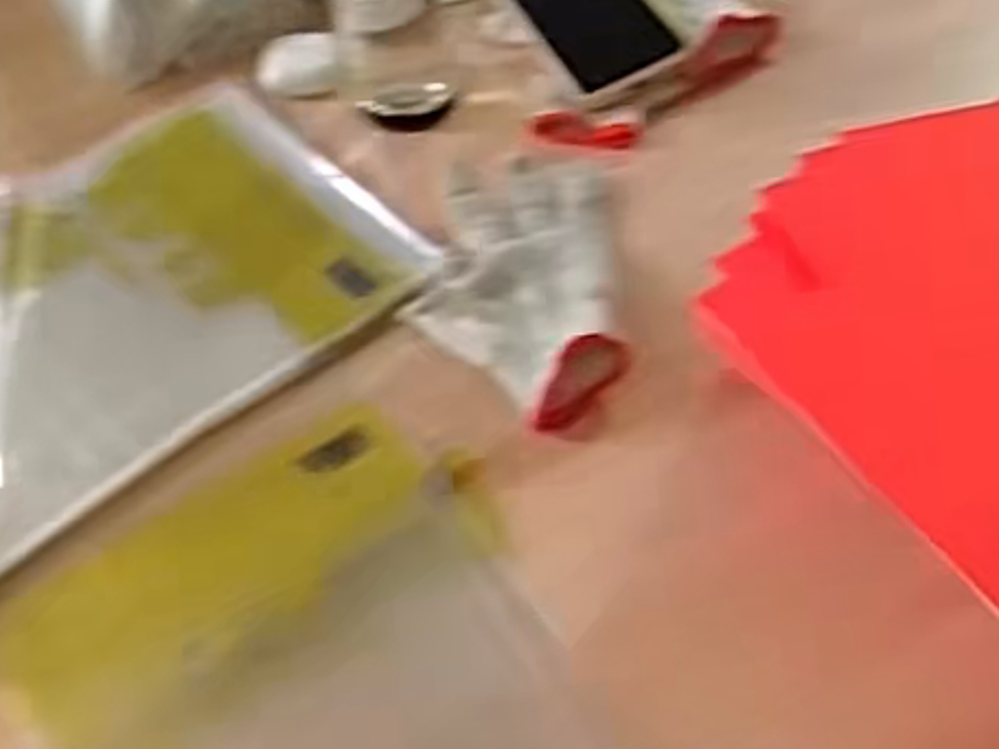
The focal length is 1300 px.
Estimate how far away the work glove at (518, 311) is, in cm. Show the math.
Edges: (540, 157), (540, 432)
Physical span ~ 15.1 cm
Span in pixels = 432 - 157 = 275 px
Depth = focal length * physical span / span in pixels = 1300 * 15.1 / 275 = 71.4 cm
